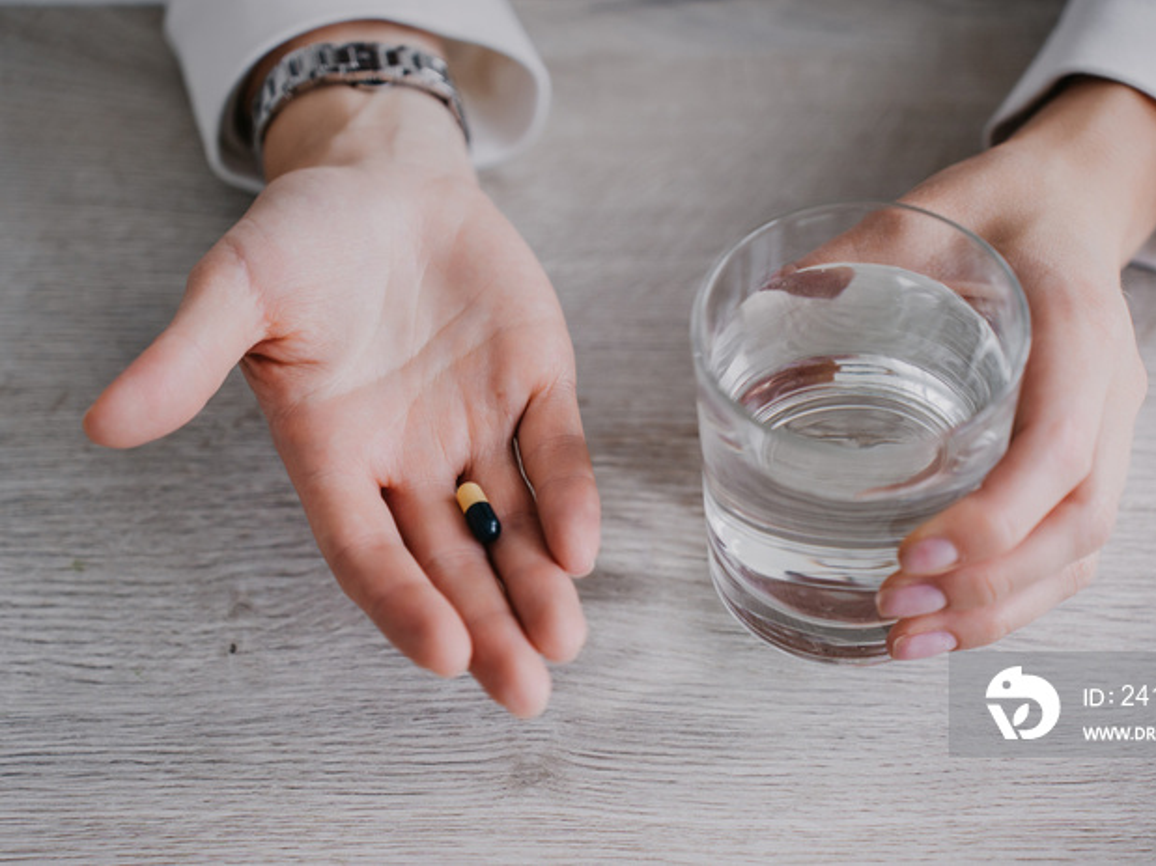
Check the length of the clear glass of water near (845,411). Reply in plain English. Somewhere around 109 mm.
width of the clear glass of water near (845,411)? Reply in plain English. I'd put it at 76 mm.
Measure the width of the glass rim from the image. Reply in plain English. 76 mm
